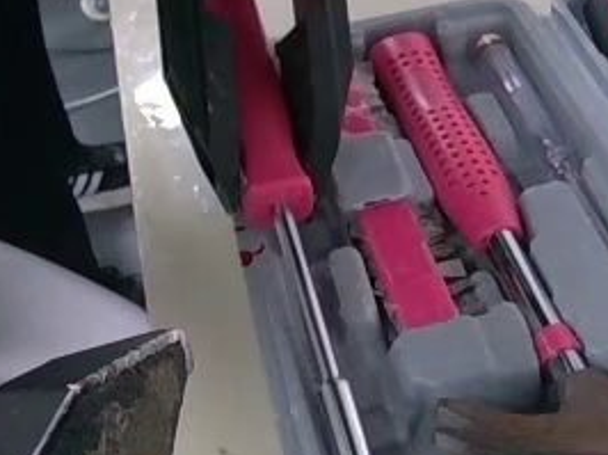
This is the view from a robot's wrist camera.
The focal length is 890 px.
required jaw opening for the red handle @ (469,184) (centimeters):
2.1
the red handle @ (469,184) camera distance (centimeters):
26.0
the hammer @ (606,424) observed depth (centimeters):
20.6
